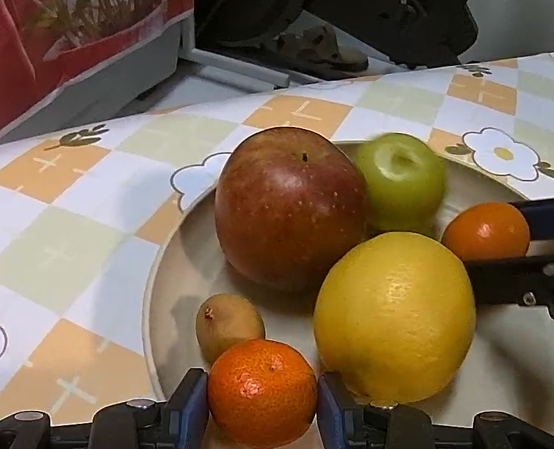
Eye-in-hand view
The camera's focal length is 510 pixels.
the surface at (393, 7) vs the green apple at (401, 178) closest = green apple at (401, 178)
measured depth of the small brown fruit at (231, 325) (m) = 0.169
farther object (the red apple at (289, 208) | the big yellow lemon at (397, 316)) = red apple
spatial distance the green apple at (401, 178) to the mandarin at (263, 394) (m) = 0.120
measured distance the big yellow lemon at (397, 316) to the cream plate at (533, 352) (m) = 0.095
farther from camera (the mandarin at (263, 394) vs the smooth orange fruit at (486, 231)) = smooth orange fruit
